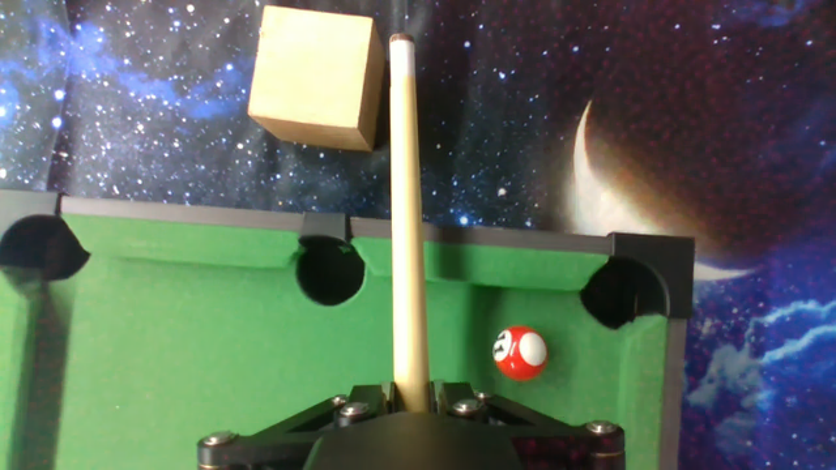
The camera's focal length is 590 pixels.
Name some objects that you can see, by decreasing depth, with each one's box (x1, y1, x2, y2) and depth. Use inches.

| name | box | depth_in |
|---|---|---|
| green mini pool table | [0, 191, 694, 470] | 11.9 |
| wooden block | [248, 7, 385, 151] | 11.9 |
| red billiard ball | [492, 326, 547, 381] | 10.6 |

